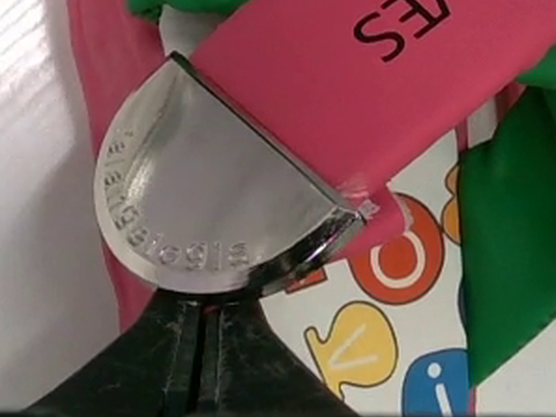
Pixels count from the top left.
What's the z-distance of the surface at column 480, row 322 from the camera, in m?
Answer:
Close to 0.180 meters.
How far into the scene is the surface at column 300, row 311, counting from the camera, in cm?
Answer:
16.4 centimeters.
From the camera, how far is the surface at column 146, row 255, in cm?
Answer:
Maybe 11.9 centimeters.
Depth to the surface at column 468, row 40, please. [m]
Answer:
It's 0.127 meters away.
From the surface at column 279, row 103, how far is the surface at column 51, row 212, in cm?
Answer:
Straight line: 7.5 centimeters.
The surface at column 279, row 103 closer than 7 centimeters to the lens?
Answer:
Nope
